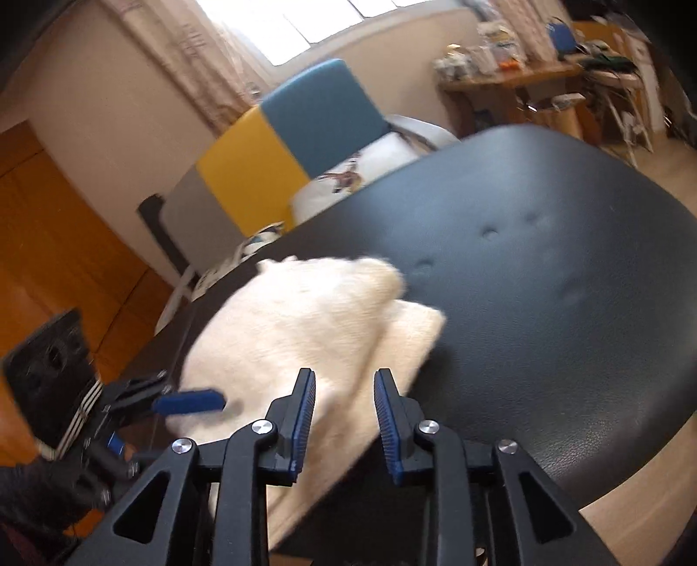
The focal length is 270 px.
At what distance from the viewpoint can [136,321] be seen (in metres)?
1.32

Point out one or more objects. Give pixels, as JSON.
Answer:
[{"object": "black padded worktop", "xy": [545, 304]}]

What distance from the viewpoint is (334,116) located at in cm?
90.4

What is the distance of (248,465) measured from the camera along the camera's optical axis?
6.1 centimetres

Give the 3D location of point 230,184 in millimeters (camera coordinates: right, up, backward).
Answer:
(-520, 537, -1048)

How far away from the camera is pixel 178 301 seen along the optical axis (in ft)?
3.85

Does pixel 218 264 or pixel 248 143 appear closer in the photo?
pixel 248 143

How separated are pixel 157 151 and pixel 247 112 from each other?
24.80 inches

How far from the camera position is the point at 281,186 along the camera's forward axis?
1.06 metres

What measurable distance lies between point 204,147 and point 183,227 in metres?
0.45

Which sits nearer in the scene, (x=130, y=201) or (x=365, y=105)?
(x=365, y=105)

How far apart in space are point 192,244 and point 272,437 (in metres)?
1.42

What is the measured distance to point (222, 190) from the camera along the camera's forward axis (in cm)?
106.2

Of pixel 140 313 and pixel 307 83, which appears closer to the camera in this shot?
pixel 307 83

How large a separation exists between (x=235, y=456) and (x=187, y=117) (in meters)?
1.58

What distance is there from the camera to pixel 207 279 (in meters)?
1.25

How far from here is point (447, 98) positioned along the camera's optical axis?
1.02m

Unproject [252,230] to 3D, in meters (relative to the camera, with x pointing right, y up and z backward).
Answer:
(-0.435, 0.343, -1.166)
